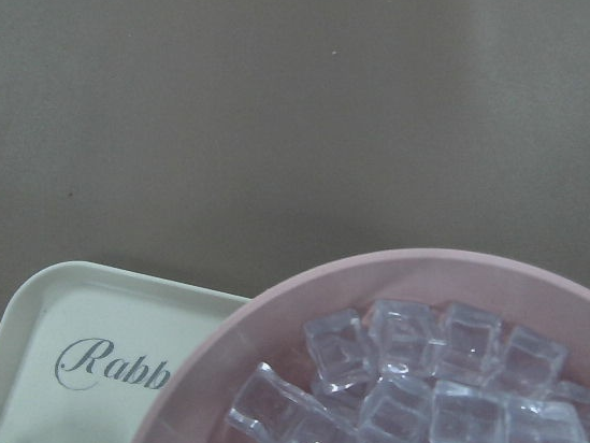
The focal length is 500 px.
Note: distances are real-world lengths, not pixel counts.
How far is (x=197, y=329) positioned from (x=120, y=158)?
0.370ft

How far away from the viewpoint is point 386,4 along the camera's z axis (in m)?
0.327

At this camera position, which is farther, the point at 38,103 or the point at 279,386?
the point at 38,103

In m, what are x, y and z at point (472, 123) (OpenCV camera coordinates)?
(0.103, -0.057, 0.297)

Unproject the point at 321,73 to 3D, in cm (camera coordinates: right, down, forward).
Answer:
(1.6, -9.1, 31.0)

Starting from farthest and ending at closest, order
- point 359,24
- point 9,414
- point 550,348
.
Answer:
point 359,24, point 9,414, point 550,348

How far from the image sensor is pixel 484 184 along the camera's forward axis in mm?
283

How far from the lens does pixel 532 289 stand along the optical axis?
0.167 metres

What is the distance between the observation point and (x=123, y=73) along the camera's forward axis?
313mm

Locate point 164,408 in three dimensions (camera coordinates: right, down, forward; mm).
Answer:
(-40, 58, 152)

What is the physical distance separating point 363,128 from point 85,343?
195mm

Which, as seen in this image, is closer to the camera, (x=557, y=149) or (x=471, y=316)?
(x=471, y=316)

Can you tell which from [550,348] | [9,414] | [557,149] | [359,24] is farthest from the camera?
[359,24]

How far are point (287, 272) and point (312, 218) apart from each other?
0.034m

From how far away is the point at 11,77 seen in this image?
1.030 feet

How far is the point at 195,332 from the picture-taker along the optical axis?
256 millimetres

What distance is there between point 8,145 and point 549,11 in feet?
1.132

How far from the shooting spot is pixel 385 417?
0.186 meters

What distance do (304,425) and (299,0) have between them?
0.862ft

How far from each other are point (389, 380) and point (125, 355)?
0.456 feet

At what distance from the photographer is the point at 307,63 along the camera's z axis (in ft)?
1.027

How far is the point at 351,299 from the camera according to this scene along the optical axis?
0.188 metres

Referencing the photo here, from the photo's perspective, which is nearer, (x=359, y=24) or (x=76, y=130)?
(x=76, y=130)
